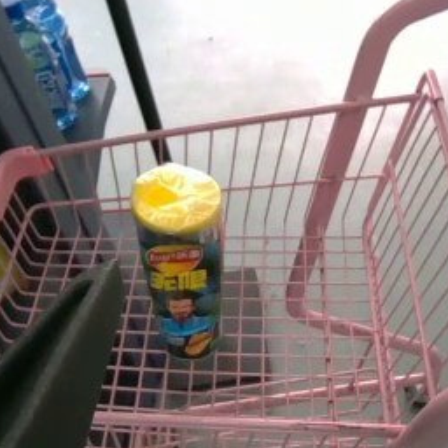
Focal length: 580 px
Jaw opening for the can?
[a] 1.3 cm [b] 13.7 cm [c] 6.2 cm [d] 2.8 cm

c

